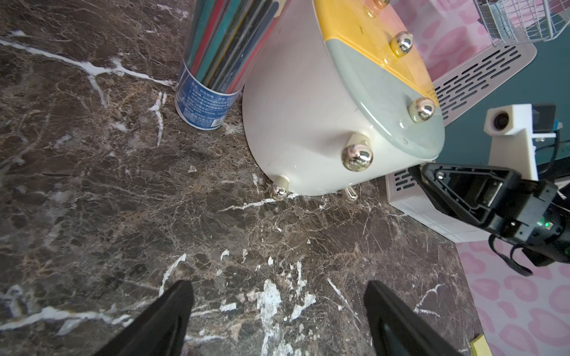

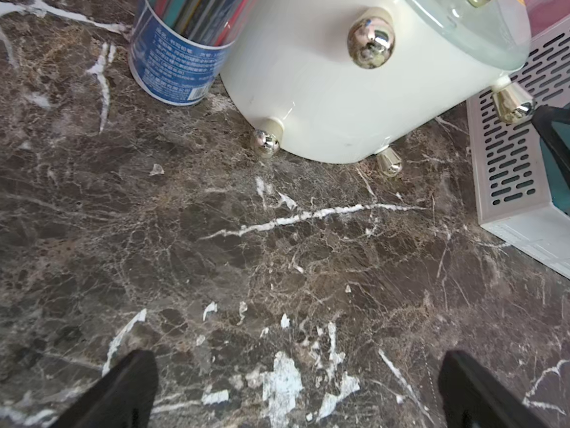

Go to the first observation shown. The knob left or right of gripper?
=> right
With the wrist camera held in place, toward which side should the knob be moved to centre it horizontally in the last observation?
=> left
